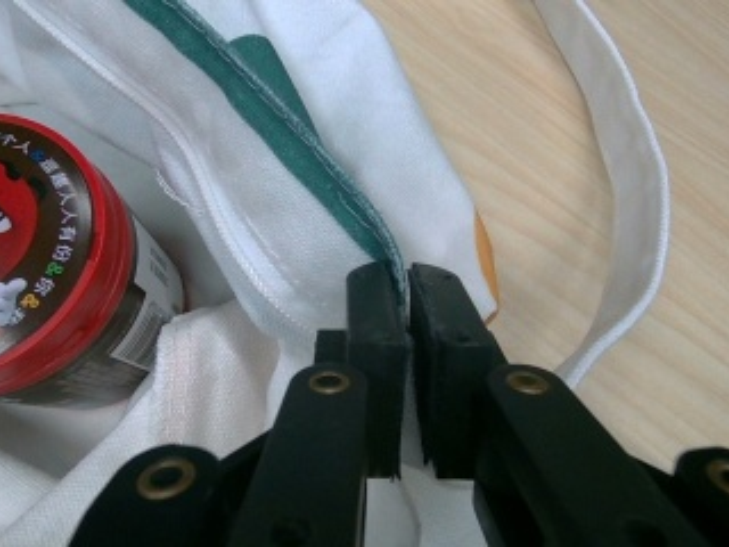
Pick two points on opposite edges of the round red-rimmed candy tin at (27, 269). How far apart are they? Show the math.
True size ≈ 6.6 cm
Edges: (27, 121), (27, 402)
Size in the image = 402 - 121 = 281 px
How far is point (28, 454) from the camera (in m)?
0.160
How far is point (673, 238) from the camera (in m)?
0.204
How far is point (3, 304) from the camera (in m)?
0.101
